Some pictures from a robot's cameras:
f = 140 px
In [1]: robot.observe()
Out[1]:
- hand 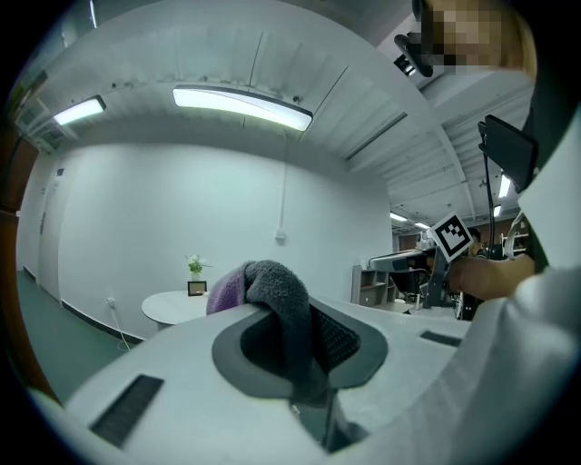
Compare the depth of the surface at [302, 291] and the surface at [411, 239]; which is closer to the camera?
surface at [302, 291]
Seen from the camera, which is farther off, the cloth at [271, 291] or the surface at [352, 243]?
surface at [352, 243]
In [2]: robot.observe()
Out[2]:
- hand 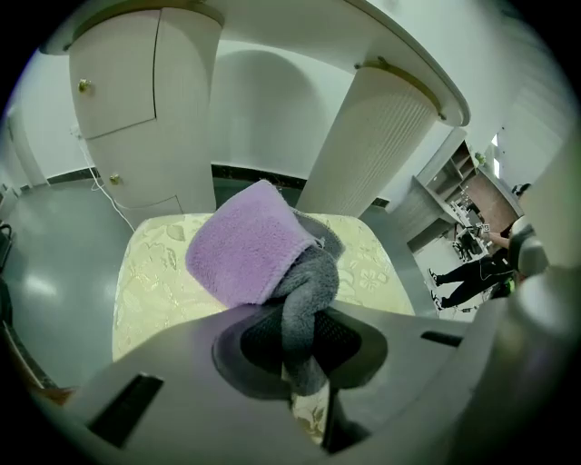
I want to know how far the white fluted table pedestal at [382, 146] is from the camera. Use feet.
1.0
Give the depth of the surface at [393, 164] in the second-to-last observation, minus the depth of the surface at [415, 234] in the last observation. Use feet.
2.3
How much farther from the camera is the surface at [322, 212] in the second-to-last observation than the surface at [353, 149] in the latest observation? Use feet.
4.0
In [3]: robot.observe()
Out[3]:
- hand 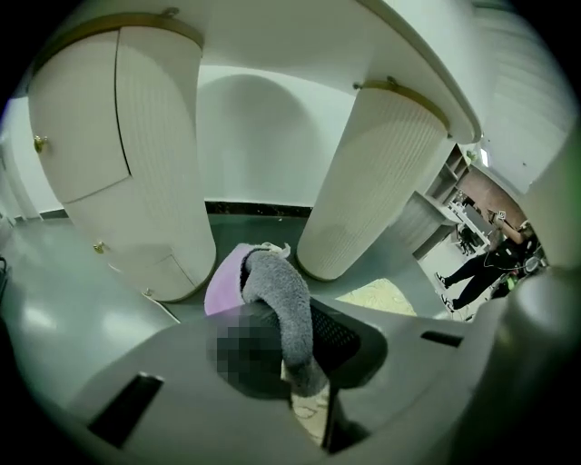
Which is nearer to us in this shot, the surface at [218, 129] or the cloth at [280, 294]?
cloth at [280, 294]
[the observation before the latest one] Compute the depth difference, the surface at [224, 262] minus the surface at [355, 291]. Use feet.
-0.1
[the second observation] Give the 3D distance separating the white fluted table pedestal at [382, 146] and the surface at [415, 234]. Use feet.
3.9
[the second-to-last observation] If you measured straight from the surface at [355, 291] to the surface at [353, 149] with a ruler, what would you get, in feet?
1.3
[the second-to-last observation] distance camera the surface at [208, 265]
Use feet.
0.3
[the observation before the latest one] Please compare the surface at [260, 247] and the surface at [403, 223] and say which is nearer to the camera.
surface at [260, 247]
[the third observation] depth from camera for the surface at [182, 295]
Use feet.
1.3
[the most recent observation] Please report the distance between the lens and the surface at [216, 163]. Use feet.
1.9
